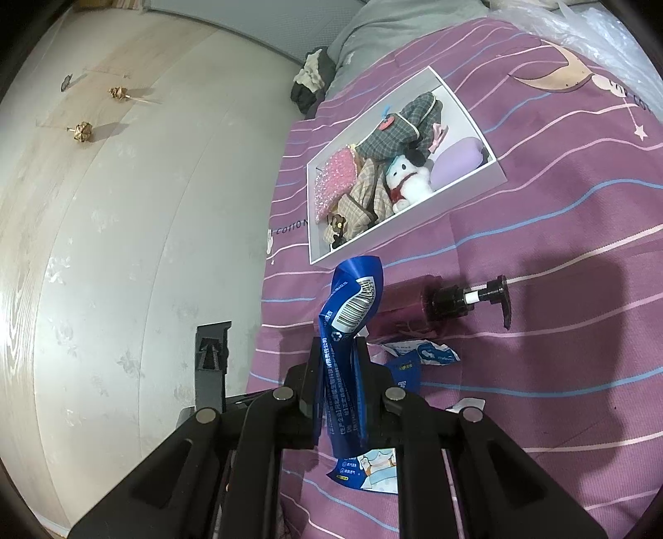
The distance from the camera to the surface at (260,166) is 668 millimeters.
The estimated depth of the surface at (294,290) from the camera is 381 millimeters.
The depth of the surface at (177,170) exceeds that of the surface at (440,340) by 308 millimeters.
